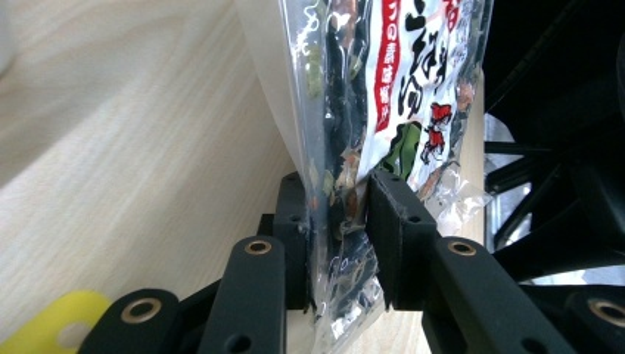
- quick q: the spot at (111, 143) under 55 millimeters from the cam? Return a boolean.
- False
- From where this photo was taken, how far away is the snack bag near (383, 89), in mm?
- 98 millimeters
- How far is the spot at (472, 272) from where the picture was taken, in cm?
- 6.1 centimeters
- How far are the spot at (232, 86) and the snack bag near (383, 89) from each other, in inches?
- 3.9 inches
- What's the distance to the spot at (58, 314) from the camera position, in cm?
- 8.4 centimeters
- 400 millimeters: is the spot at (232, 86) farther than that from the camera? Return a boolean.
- False
